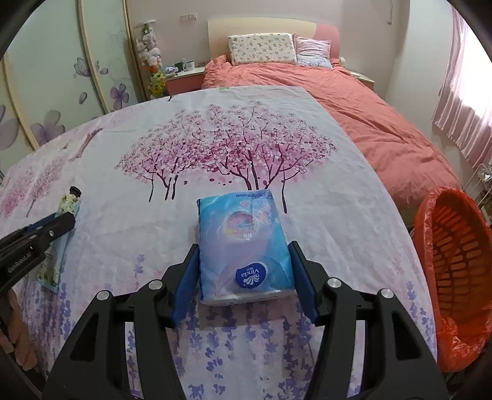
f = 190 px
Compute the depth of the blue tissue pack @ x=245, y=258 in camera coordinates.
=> Looks like 0.099 m.
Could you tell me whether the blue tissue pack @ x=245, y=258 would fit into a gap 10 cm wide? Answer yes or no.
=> Yes.
